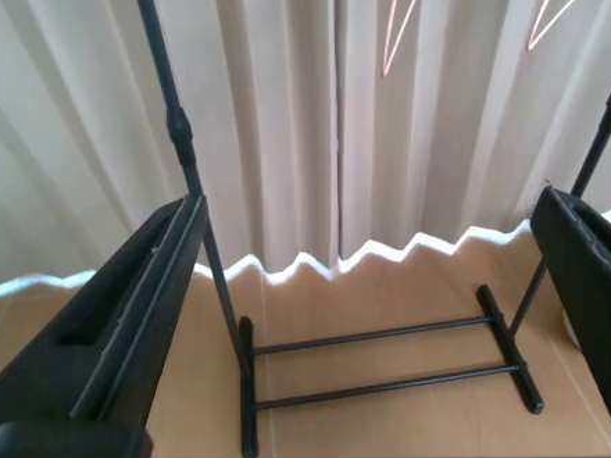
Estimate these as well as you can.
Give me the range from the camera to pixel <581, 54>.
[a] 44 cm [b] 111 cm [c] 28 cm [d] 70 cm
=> [b] 111 cm
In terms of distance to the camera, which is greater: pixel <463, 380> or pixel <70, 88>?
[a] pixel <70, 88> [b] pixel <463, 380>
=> [b] pixel <463, 380>
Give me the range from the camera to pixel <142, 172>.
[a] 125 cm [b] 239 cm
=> [a] 125 cm
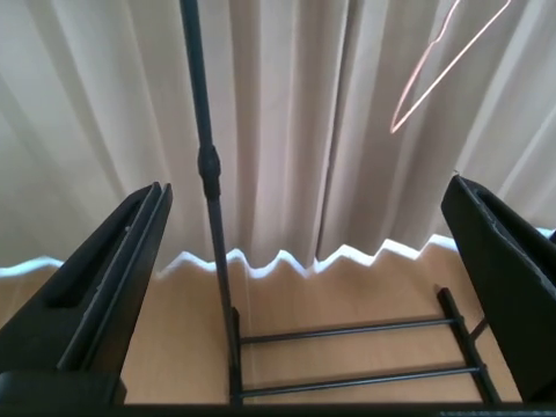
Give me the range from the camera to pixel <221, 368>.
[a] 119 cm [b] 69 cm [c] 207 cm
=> [a] 119 cm
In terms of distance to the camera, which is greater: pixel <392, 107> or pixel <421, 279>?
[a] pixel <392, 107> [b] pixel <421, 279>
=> [b] pixel <421, 279>
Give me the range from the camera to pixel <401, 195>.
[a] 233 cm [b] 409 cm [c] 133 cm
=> [c] 133 cm
